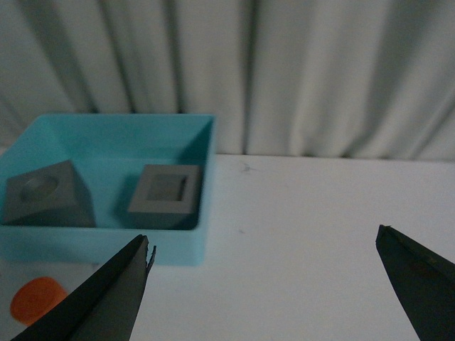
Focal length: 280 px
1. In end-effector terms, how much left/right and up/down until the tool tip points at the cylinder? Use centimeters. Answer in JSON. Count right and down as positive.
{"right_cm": -20.6, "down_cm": 19.0}
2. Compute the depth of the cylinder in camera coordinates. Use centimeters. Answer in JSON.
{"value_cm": 29.2}
